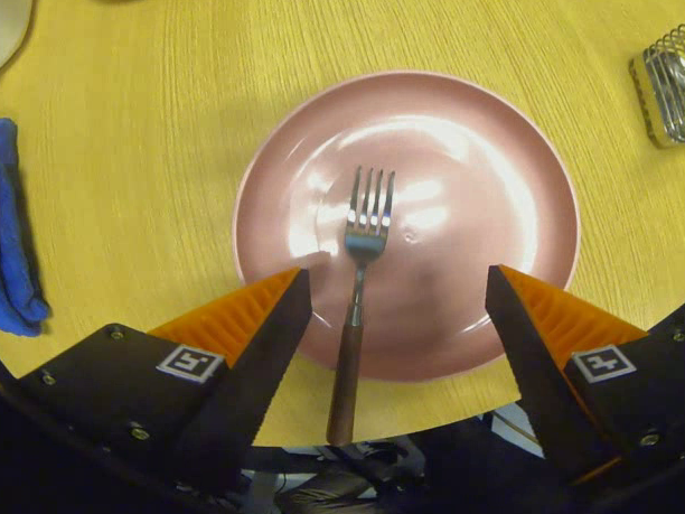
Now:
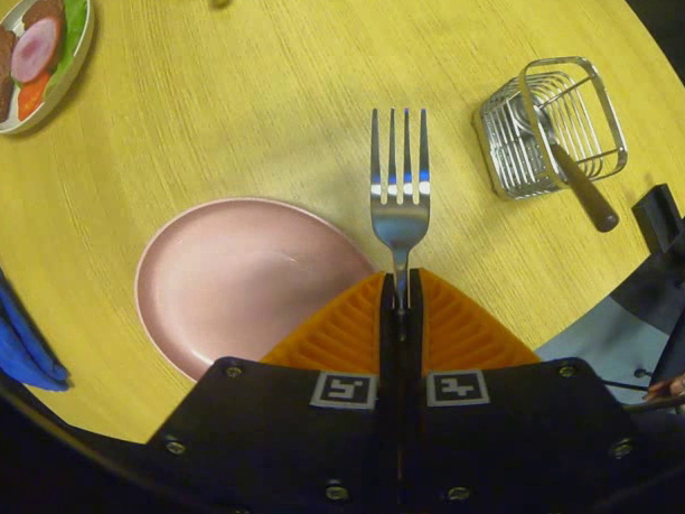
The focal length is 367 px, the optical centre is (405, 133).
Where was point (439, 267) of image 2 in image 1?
[602, 204]
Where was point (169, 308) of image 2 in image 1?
[272, 208]
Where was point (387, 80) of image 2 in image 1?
[557, 14]
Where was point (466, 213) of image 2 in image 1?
[627, 151]
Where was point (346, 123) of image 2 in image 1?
[523, 40]
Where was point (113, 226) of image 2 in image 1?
[220, 99]
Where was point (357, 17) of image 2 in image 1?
out of view
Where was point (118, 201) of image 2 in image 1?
[238, 70]
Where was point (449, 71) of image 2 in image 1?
[608, 22]
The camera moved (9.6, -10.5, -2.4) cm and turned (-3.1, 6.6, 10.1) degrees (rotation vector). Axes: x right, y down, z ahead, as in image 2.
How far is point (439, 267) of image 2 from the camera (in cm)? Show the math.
Match in image 1: (602, 204)
Lens distortion: too large to triangulate
Depth by eye ≈ 28.2 cm
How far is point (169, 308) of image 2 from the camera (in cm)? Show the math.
Match in image 1: (272, 208)
Lens distortion: too large to triangulate
Depth by eye ≈ 21.4 cm
